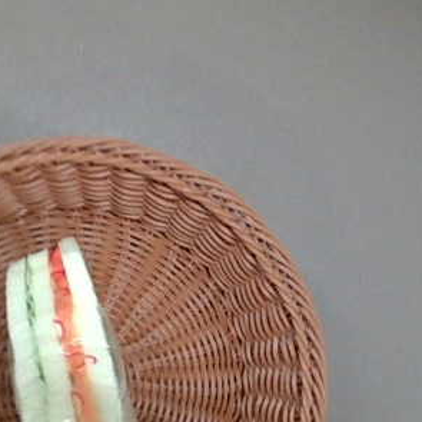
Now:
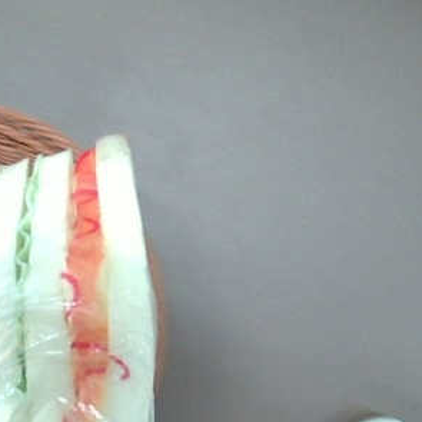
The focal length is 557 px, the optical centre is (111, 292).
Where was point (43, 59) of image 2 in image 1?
[193, 108]
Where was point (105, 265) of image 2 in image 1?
moved
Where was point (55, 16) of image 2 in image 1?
[209, 65]
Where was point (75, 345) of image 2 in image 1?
moved
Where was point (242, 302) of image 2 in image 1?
[378, 380]
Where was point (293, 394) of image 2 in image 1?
out of view
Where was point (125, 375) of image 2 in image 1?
moved
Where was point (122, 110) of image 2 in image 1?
[271, 170]
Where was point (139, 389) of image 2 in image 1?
moved
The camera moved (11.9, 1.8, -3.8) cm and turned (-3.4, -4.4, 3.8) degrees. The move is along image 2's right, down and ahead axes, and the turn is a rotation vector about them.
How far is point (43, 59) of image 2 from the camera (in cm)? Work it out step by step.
Match in image 1: (193, 108)
Lens distortion: small
With the camera's turn undone = (193, 108) rotated by (3.4, 4.4, -3.8) degrees = (226, 61)
Parallax in x = 226 - 43 = 183 px
Pixels from centre = 226 - 111 = 115 px
Depth = (focal length * move right - pixels from centre * move ahead) / parallax = (557 * 11.9 - 115 * (-3.8)) / 183 = (6628.3 - (-437)) / 183 = 7065.3 / 183 = 38.6 cm
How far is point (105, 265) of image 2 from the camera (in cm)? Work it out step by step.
Match in image 1: it moved, so can't triangulate
Depth by eye ≈ 15.2 cm
